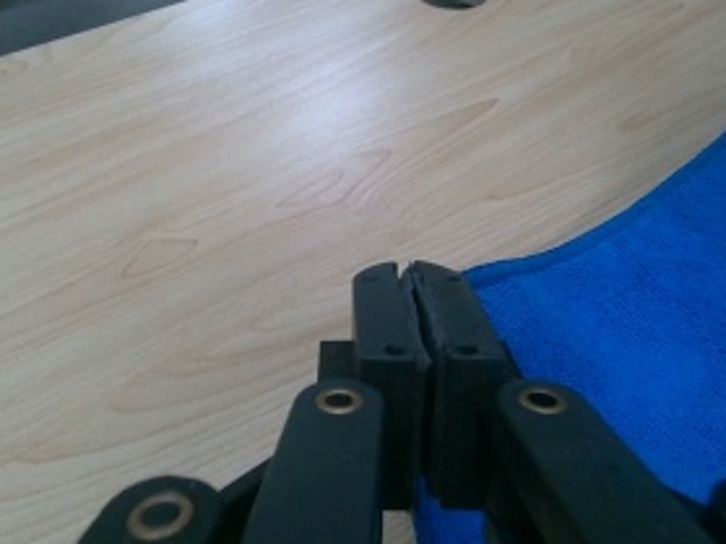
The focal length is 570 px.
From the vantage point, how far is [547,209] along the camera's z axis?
24.8cm

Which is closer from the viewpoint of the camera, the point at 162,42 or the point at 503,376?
the point at 503,376

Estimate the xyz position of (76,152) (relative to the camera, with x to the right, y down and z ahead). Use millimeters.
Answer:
(-134, -56, 260)

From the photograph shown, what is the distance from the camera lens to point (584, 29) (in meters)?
0.345

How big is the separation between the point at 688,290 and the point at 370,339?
0.184 metres

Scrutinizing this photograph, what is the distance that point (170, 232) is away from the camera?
23.1 cm

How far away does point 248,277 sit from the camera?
0.218m

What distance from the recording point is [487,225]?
0.240 m

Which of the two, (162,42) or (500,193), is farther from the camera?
(162,42)

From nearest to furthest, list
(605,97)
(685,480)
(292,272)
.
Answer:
(685,480)
(292,272)
(605,97)

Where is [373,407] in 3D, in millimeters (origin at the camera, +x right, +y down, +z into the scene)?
(1, 17, 72)

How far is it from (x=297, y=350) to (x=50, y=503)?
8.8cm

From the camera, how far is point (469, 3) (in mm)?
362

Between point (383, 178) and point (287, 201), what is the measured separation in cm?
4.5

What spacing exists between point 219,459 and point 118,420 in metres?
0.037

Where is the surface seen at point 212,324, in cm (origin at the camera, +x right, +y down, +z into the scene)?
(-5.5, 1.9, 20.4)

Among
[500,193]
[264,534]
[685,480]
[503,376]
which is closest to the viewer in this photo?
[264,534]

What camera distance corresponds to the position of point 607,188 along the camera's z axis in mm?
257

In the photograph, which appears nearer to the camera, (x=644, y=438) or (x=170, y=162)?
(x=644, y=438)

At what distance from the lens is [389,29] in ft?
1.109

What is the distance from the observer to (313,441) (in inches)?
2.56

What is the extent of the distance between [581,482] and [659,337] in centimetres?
17.7

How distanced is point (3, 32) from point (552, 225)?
160.5 centimetres
